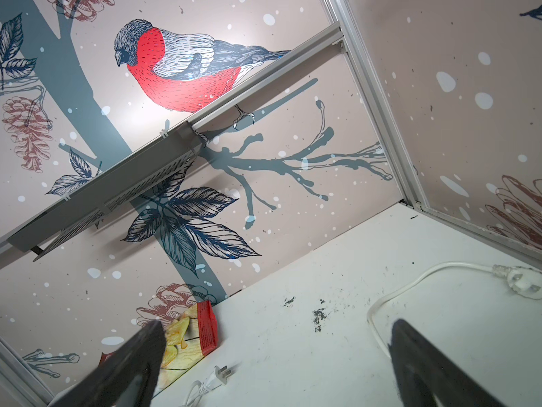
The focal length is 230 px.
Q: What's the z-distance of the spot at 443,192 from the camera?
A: about 48.3 cm
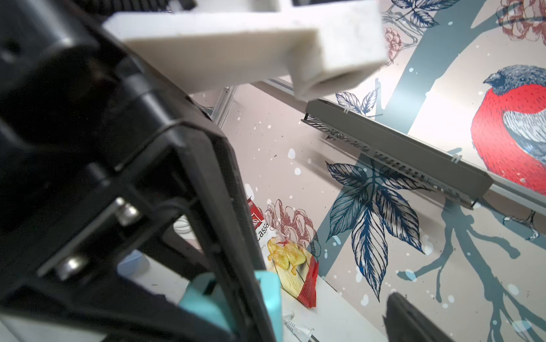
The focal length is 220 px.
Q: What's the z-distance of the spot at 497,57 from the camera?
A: about 51.6 cm
